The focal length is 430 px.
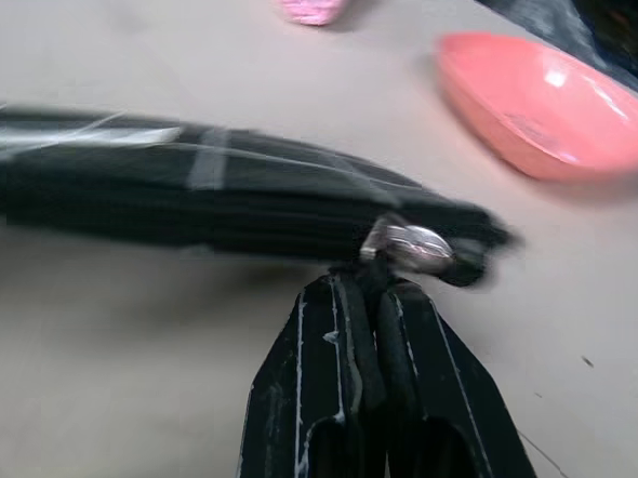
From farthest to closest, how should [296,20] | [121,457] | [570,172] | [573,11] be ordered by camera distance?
[573,11] > [296,20] > [570,172] > [121,457]

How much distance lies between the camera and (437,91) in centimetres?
31.9

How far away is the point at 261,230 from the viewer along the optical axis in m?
0.086

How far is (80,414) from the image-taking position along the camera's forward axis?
117 mm

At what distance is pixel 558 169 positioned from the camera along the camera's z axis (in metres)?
0.252

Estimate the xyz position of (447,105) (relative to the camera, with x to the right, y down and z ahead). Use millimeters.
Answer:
(92, -96, 308)

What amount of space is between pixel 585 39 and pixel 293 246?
2.912 feet

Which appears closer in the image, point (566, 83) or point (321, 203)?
point (321, 203)

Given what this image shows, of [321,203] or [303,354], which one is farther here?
[321,203]

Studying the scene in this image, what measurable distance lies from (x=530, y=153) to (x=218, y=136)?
204 millimetres

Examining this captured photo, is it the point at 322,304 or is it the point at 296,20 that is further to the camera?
the point at 296,20

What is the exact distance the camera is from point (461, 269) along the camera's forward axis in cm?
9.4

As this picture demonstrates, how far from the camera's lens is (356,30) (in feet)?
1.172

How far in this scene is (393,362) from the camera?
0.065 meters

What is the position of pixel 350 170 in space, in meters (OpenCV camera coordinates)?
(0.008, -0.017, 0.104)

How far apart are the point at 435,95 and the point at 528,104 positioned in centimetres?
7.3

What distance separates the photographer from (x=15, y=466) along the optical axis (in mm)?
106

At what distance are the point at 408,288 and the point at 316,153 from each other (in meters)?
0.047

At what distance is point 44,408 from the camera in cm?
11.6

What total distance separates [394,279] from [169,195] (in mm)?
47

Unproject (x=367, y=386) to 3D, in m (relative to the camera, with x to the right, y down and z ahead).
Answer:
(0.007, 0.021, 0.061)

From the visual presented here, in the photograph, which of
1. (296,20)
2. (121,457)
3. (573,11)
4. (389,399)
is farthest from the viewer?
(573,11)

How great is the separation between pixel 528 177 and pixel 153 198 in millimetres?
250
